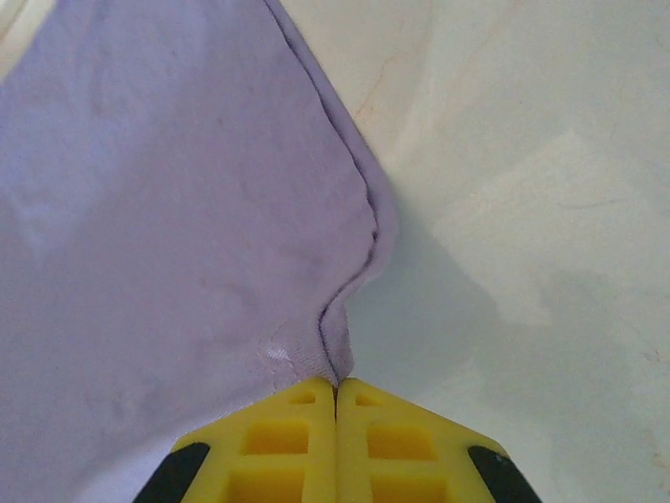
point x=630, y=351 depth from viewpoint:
15.8 centimeters.
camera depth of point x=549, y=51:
18.2 centimeters.
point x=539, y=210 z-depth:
17.8 centimeters.
